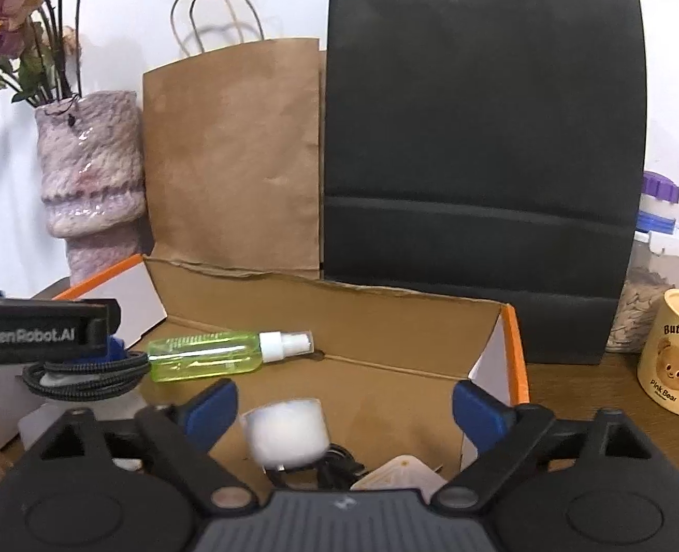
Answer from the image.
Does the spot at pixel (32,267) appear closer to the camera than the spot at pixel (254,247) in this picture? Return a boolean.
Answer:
False
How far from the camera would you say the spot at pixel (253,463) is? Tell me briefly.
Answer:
Around 20.8cm.
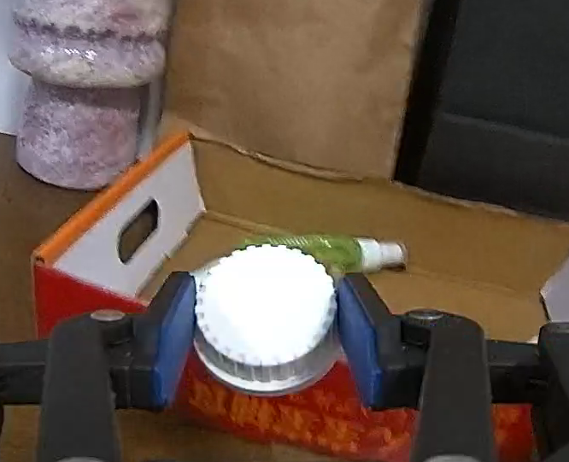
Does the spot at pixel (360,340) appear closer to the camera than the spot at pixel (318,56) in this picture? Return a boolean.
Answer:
True
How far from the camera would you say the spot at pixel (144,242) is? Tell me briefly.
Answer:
Around 42.1cm.
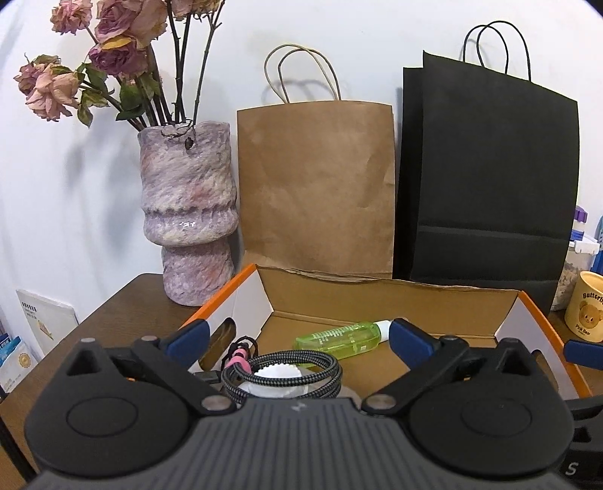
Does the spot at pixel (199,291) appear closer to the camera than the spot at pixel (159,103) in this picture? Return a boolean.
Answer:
False
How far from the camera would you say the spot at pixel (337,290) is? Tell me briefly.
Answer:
Around 31.5cm.
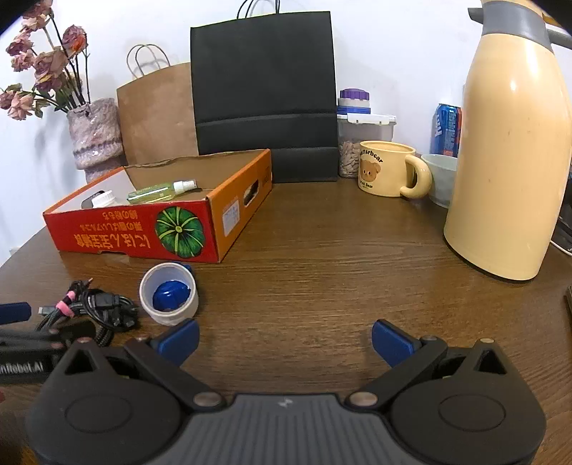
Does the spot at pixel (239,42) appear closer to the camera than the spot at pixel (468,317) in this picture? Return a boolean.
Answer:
False
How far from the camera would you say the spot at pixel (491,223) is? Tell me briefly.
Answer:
Around 19.9cm.
